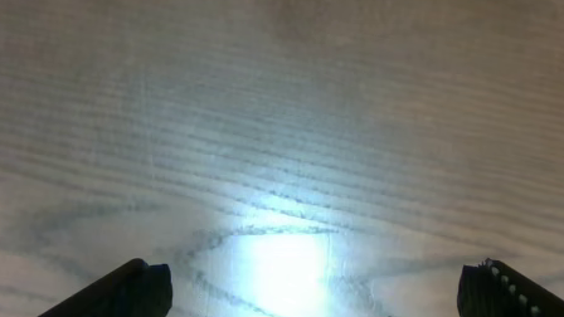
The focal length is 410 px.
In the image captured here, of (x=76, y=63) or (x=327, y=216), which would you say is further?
(x=327, y=216)

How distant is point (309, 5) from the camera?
203mm

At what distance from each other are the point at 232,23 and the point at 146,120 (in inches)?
2.77

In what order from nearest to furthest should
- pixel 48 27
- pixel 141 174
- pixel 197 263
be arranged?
pixel 48 27 → pixel 141 174 → pixel 197 263

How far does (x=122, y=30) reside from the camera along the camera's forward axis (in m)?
0.211

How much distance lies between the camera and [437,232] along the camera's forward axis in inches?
9.75

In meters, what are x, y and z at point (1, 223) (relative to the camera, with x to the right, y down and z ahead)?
(-0.162, 0.037, 0.252)

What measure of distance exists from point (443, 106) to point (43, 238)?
245 mm

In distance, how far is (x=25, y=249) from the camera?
0.258 m

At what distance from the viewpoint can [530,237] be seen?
248mm

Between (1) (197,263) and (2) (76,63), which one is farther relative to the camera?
(1) (197,263)

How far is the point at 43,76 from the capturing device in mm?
220

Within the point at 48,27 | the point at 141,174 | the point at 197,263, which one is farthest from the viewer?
the point at 197,263

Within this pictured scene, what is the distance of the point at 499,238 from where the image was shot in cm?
24.8

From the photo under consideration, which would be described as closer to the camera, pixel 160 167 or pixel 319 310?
pixel 160 167

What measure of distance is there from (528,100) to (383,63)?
8.6 centimetres

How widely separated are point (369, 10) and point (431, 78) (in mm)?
50

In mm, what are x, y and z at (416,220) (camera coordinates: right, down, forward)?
(82, 38, 245)

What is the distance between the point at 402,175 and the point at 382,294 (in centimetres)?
8.4

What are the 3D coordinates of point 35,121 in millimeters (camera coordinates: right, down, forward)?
(-131, -20, 229)

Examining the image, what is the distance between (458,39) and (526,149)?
7.9 centimetres

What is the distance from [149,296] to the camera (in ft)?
0.317

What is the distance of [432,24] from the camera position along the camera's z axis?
204mm
